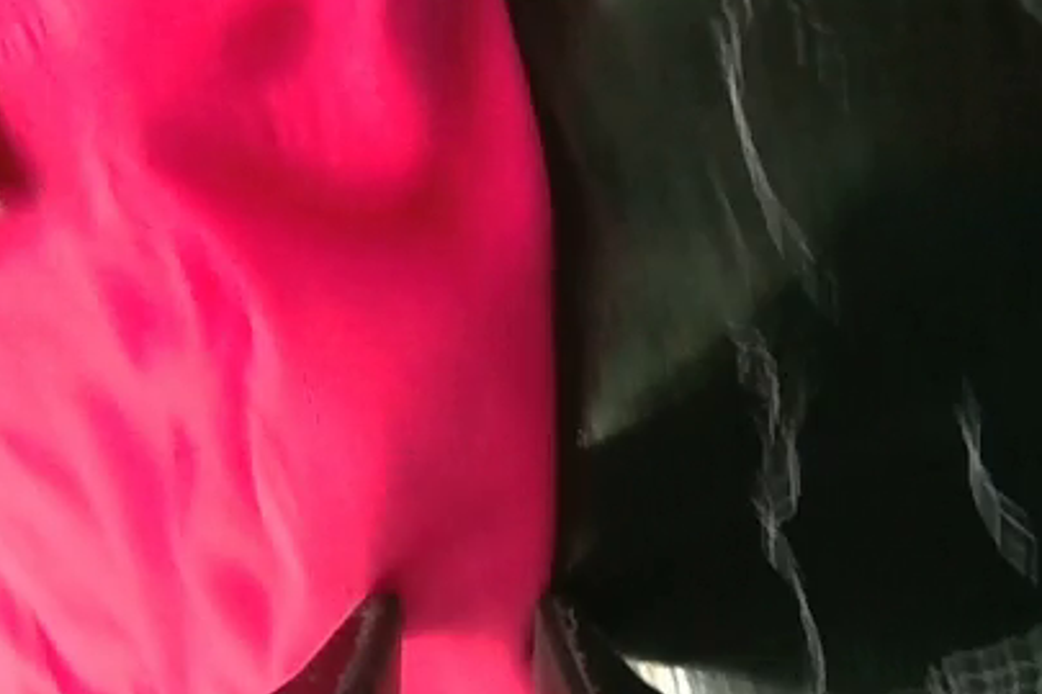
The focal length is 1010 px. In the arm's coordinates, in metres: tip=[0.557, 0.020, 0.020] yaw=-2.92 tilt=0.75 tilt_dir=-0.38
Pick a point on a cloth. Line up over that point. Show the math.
Cloth: pixel (178, 404)
Going straight down, the gripper lands at: (466, 617)
Gap right in the picture ≈ -0.060 m
Gap up in the picture ≈ 0.020 m
Picture right, in the arm's axes = (cos(yaw), sin(yaw)) = (cos(-2.92), sin(-2.92)) = (-0.976, -0.220)
Picture up, in the arm's axes = (-sin(yaw), cos(yaw)) = (0.220, -0.976)
Move = gap right · picture right + gap up · picture up = -0.060 · (-0.976, -0.220) + 0.020 · (0.220, -0.976) = (0.063, -0.006) m
Goal = tip + move = (0.557, 0.020) + (0.063, -0.006) = (0.620, 0.014) m
Distance to move = √(0.063² + (-0.006)²) = 0.063 m
Lined up before moving (within 0.02 m)? 0.063 ≥ 0.02, so no
